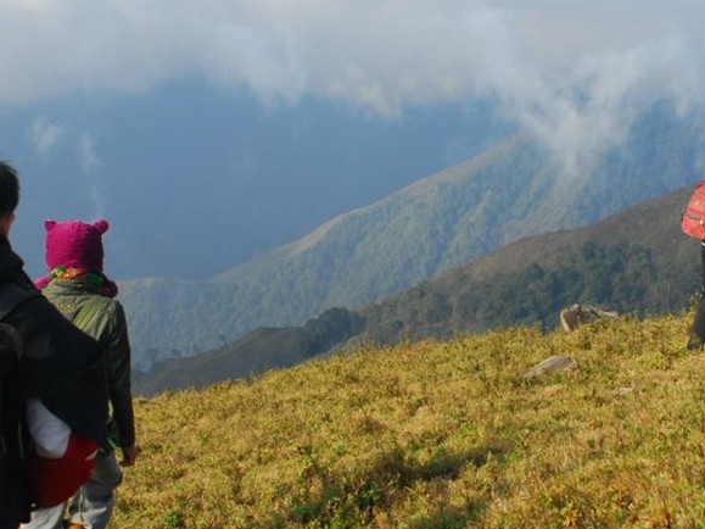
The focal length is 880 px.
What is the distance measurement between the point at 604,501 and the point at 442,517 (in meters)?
1.79

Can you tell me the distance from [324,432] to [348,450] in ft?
4.36

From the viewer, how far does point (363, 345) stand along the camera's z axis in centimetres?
1893

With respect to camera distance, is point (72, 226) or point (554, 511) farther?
point (72, 226)

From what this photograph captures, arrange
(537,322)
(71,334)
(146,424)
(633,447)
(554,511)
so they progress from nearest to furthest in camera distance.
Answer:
(71,334) → (554,511) → (633,447) → (146,424) → (537,322)

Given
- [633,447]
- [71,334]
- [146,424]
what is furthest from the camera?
[146,424]

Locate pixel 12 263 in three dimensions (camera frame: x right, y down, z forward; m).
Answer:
(-1.63, 0.01, 4.48)

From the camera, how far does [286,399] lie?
14.4 m

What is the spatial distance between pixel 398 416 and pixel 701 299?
4332 mm

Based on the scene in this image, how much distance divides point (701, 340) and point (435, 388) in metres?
3.86

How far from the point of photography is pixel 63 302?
23.7 feet

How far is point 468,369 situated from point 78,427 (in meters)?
10.0

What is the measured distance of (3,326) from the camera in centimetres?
421

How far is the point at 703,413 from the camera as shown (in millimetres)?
6942

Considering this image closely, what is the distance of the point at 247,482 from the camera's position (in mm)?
9938

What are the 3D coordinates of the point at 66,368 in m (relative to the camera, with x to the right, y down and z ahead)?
(-1.35, 0.50, 4.35)

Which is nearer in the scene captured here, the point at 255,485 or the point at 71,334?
the point at 71,334

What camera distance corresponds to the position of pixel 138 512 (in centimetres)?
938

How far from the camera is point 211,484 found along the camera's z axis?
10008 mm

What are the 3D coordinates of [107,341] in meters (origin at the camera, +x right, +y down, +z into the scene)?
(-1.87, 0.61, 7.03)

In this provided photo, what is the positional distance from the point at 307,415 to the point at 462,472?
4.65 m

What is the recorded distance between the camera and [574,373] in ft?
39.5

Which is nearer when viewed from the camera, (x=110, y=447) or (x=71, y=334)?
(x=71, y=334)
